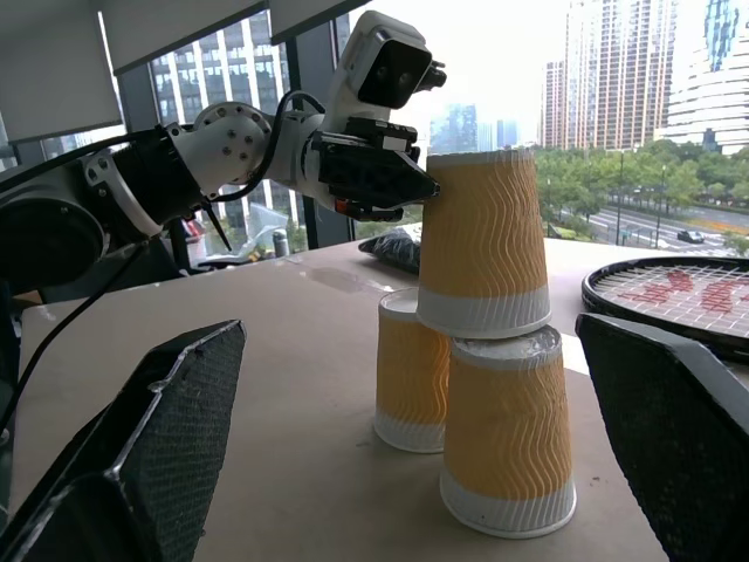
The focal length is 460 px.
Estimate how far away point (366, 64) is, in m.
0.26
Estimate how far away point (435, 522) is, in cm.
21.7
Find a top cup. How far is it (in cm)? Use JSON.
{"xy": [482, 275], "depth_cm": 20.5}
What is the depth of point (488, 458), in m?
0.20
